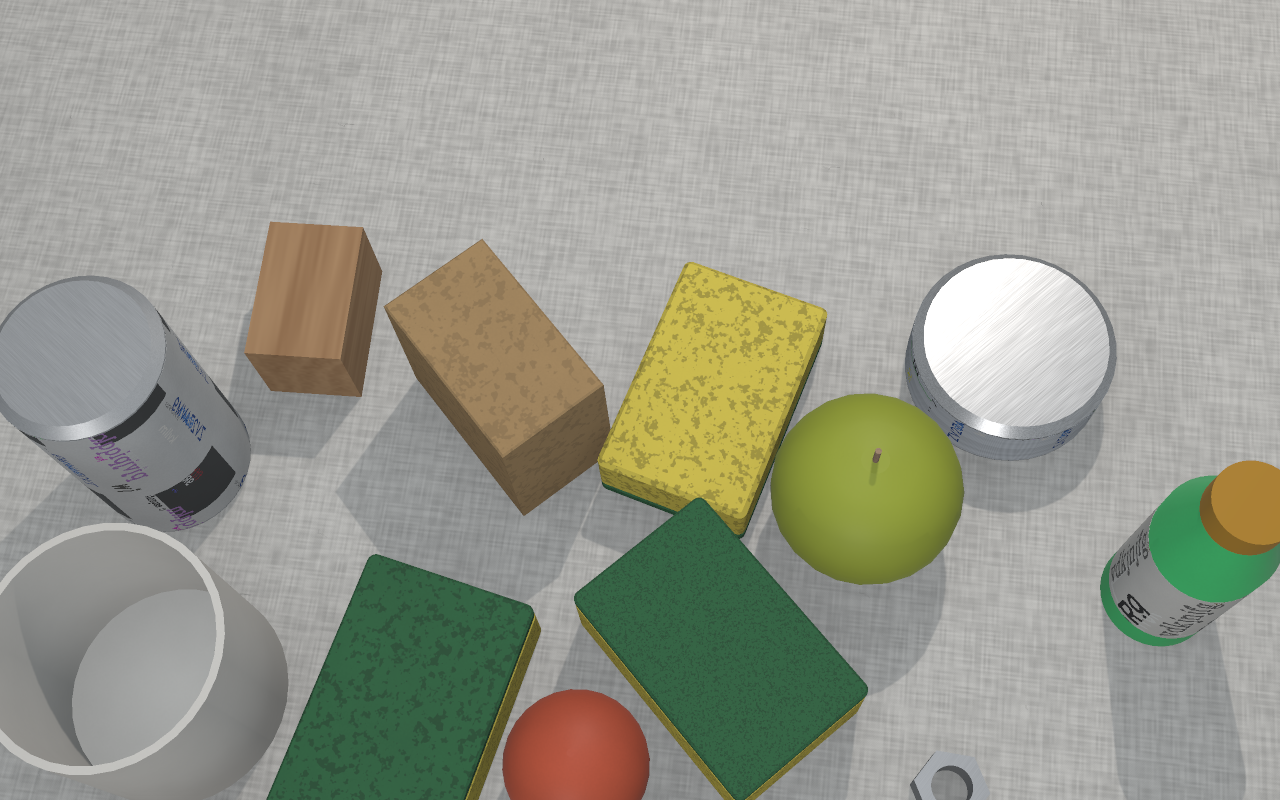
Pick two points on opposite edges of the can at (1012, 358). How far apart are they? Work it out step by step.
Physical span ≈ 8.6 cm
Opposite edges: (937, 282), (1082, 428)
Span in the image = √((1082 - 937)² + (428 - 282)²) = 206 px
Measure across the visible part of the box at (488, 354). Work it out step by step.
Physical span ≈ 10.8 cm
Opposite edges: (427, 276), (581, 473)
Span in the image = √((581 - 427)² + (473 - 276)²) = 250 px
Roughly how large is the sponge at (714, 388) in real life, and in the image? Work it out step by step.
Physical span ≈ 10.5 cm
Opposite edges: (665, 511), (756, 285)
Span in the image = √((756 - 665)² + (511 - 285)²) = 244 px
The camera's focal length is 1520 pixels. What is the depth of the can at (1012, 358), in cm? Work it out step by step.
Distance from the camera = focal length × physical span / span in the image = 1520 × 8.6 / 206 = 63.5 cm
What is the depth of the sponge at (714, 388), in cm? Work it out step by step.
Distance from the camera = focal length × physical span / span in the image = 1520 × 10.5 / 244 = 65.4 cm
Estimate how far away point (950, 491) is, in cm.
58.8
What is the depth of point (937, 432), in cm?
59.7
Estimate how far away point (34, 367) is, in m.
0.552
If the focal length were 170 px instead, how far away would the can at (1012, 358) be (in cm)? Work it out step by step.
Distance from the camera = focal length × physical span / span in the image = 170 × 8.6 / 206 = 7.1 cm
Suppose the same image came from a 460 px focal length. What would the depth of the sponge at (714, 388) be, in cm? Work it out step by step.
Distance from the camera = focal length × physical span / span in the image = 460 × 10.5 / 244 = 19.8 cm
